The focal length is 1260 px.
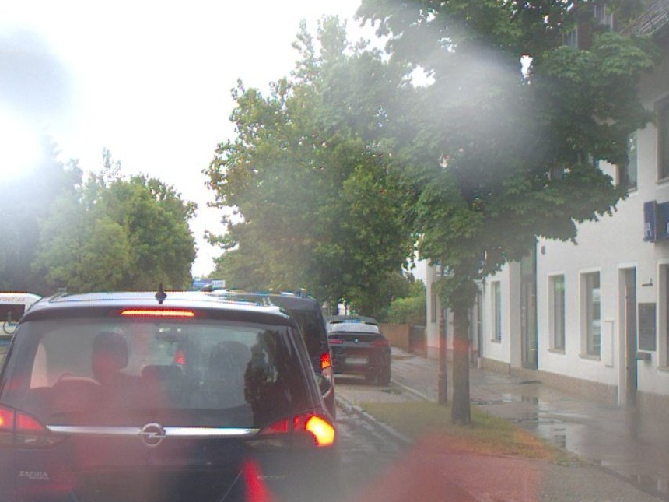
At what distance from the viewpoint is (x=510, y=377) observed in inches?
1326

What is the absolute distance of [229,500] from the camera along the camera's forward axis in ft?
17.3

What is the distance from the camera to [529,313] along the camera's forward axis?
109 ft

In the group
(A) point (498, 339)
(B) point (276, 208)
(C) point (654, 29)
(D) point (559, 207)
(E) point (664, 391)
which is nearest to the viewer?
(D) point (559, 207)

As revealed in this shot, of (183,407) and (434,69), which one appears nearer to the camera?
(183,407)

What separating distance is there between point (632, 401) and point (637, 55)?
27.7 feet

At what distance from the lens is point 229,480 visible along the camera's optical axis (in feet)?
17.4

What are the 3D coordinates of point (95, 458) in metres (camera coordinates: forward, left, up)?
(5.22, 1.01, -0.83)

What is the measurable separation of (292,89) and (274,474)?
41.8m

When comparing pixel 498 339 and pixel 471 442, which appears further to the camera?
pixel 498 339

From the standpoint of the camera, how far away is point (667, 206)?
20.0 m

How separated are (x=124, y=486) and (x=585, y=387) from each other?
21.4 metres

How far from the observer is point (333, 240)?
43.2 m

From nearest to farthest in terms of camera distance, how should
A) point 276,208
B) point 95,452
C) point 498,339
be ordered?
1. point 95,452
2. point 498,339
3. point 276,208

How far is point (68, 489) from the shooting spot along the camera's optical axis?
5.25m

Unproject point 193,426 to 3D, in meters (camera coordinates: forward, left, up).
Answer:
(5.33, 0.60, -0.72)

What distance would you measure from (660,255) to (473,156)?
5620mm

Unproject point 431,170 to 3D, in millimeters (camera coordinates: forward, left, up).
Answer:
(16648, -1259, 1002)

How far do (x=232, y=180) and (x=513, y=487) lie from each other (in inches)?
1211

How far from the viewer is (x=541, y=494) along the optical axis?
11276mm

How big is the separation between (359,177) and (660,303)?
2176 centimetres

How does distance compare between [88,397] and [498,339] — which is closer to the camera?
[88,397]

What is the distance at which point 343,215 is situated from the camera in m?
43.1
